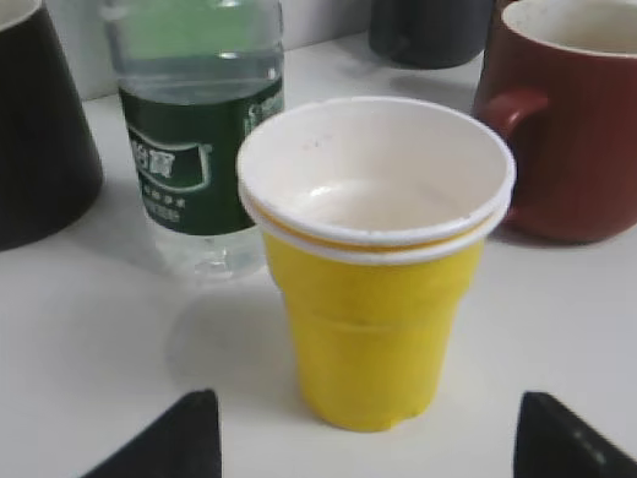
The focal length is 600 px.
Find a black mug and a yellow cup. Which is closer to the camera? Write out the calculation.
Black mug: at (15, 123), depth ≈ 23.8 cm
Yellow cup: at (370, 257), depth ≈ 12.9 cm
Depths: 12.9 < 23.8
Answer: yellow cup
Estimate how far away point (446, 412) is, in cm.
19.0
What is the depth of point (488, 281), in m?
0.241
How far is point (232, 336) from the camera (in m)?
0.216
